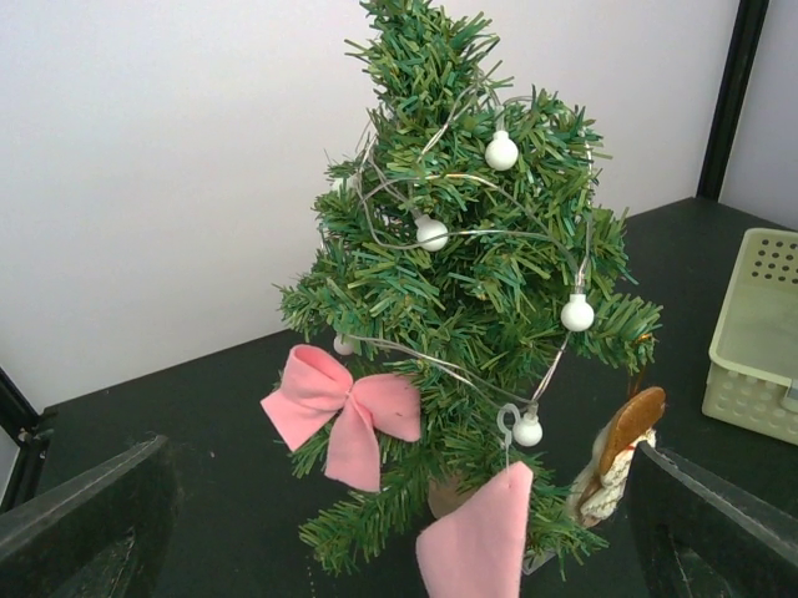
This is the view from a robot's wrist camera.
If the white bead @ (503, 152) and the pink bow @ (317, 386) traded places, would the pink bow @ (317, 386) then be on the left or right of the white bead @ (503, 152) in the photo?
right
If something is placed just right of the white bead @ (503, 152) in the picture, is it on the side of the white bead @ (503, 152) that faces the pink bow @ (317, 386)?
no
For a narrow frame that holds only half the photo, right or left, which half should go in so the pale yellow perforated basket @ (752, 383) is excluded?
left
